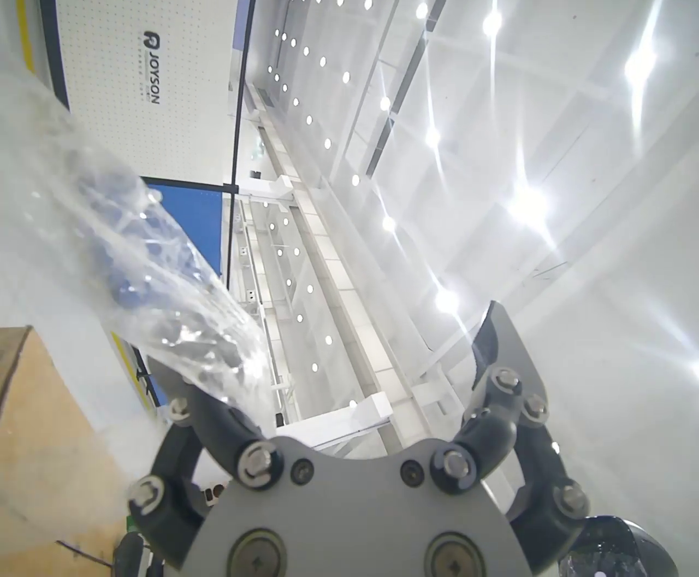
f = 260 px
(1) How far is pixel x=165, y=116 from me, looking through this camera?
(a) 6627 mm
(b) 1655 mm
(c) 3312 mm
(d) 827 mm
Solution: (b) 1655 mm
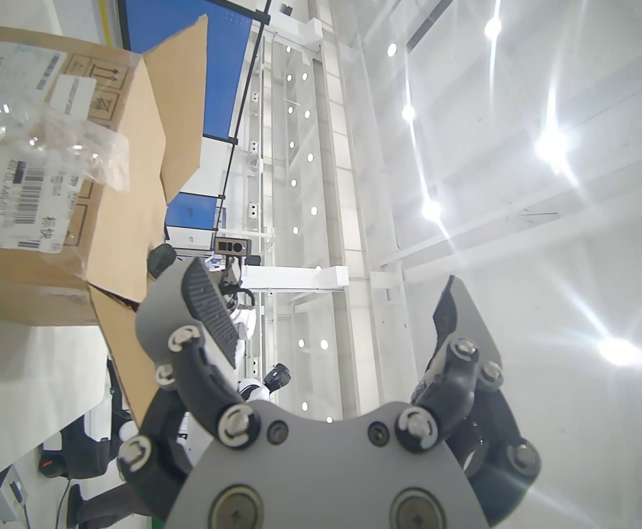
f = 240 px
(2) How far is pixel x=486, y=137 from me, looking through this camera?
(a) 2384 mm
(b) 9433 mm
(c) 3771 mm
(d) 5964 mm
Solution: (c) 3771 mm
